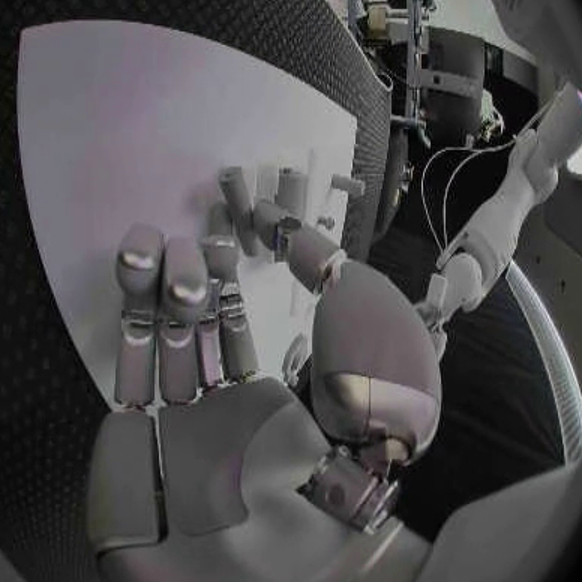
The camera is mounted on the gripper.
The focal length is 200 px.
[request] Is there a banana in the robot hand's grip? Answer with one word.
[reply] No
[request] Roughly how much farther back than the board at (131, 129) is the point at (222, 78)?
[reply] The gap is 0.028 meters.
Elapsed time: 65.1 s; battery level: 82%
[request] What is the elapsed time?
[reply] 65.1 s
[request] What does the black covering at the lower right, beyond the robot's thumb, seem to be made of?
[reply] Black fabric
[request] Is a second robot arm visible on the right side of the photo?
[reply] Yes, a pale robot arm can be seen on the right side.
